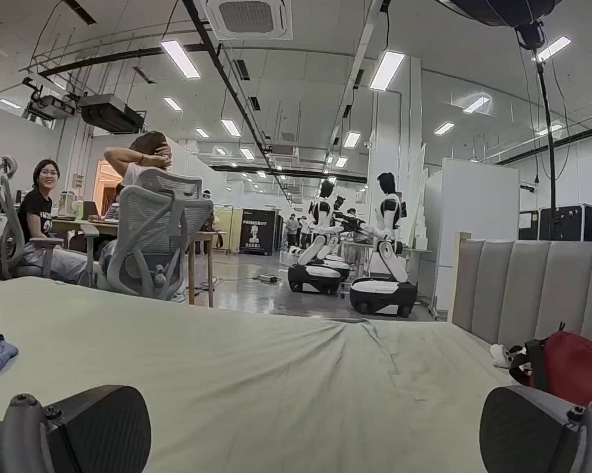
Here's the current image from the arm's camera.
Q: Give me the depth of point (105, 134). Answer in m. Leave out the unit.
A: 6.56
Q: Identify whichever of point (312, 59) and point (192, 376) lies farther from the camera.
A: point (312, 59)
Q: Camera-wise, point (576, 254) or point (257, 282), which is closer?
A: point (576, 254)
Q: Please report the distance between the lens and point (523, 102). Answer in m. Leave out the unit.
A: 5.86
